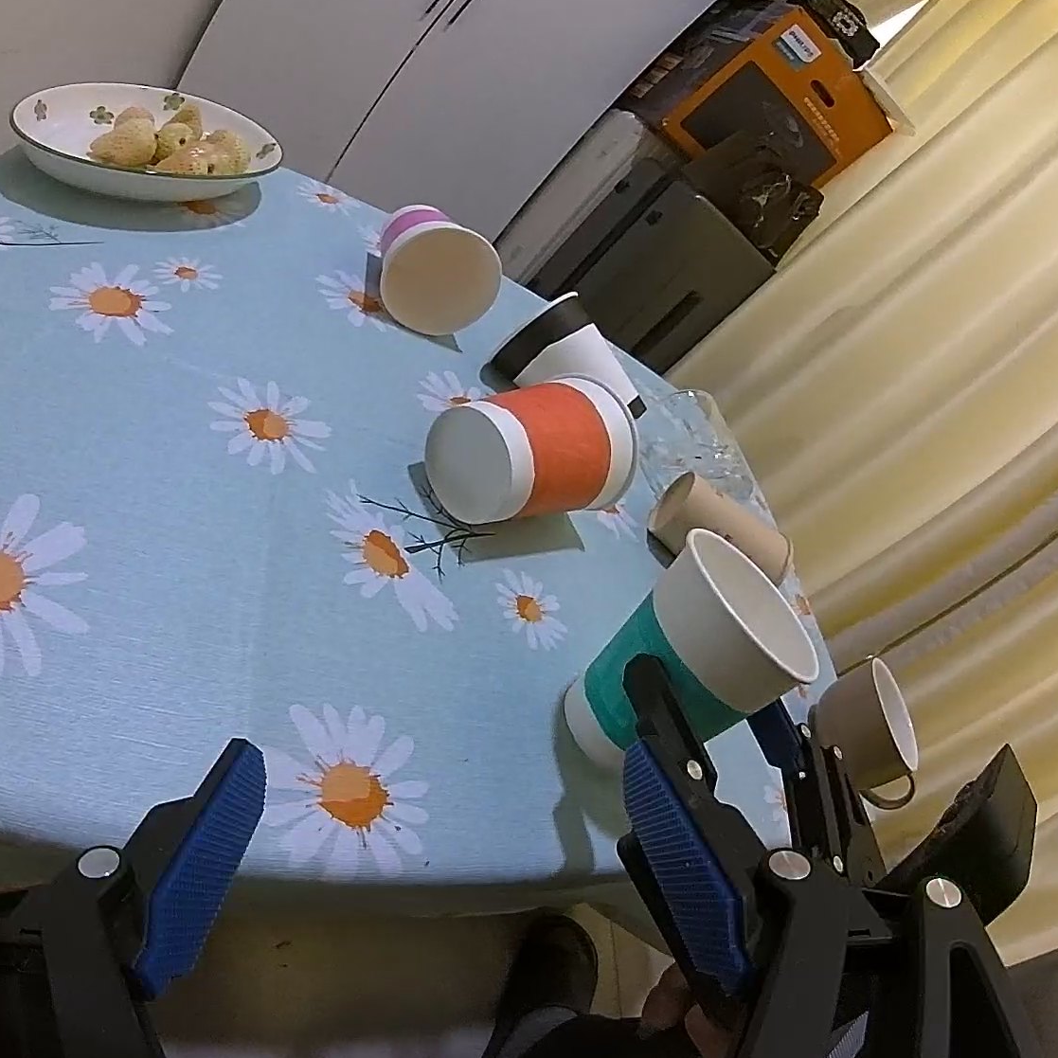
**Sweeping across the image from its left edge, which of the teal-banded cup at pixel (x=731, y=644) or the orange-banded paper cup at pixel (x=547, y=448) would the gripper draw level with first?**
The orange-banded paper cup.

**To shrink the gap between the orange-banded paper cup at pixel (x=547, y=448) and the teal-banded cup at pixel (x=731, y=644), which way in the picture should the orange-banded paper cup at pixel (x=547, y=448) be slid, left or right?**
Right.

